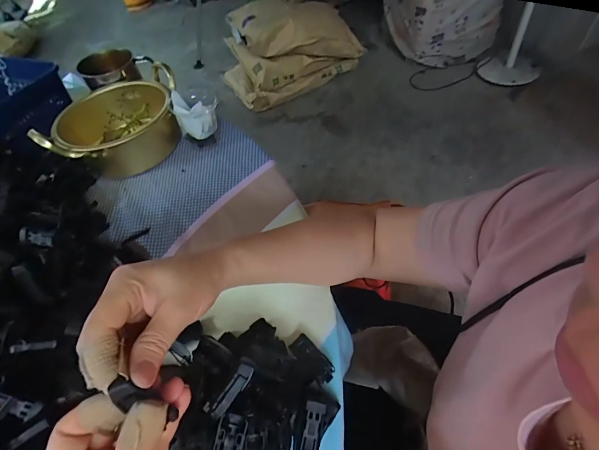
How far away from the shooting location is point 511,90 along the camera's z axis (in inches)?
79.94

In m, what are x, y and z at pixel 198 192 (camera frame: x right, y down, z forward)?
(-0.145, -0.047, 0.477)

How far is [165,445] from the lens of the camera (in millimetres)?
219

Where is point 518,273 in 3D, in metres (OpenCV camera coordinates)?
(0.156, 0.034, 0.237)

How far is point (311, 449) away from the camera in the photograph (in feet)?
0.854

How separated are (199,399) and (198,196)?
0.909 ft

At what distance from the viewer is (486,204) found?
0.276 metres

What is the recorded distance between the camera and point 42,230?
35.4cm

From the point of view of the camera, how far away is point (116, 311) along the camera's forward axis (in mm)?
205

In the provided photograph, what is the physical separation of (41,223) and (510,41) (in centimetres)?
260.8

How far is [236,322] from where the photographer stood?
352mm

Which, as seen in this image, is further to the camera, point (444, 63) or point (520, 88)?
point (444, 63)

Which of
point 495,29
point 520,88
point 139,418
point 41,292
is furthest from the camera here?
point 495,29

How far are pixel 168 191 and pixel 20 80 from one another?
1.438 feet

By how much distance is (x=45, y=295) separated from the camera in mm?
337

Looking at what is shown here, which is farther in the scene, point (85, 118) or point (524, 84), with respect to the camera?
point (524, 84)

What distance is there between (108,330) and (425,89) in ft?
7.552

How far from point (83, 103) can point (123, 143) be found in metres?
0.112

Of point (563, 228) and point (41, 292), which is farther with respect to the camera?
point (41, 292)

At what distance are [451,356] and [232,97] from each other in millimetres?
2169

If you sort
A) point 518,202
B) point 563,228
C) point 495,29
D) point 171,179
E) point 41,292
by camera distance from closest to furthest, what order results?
point 563,228 < point 518,202 < point 41,292 < point 171,179 < point 495,29

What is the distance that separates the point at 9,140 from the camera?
1.700 ft

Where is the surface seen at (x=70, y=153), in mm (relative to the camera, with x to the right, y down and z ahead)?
(-315, -99, 459)
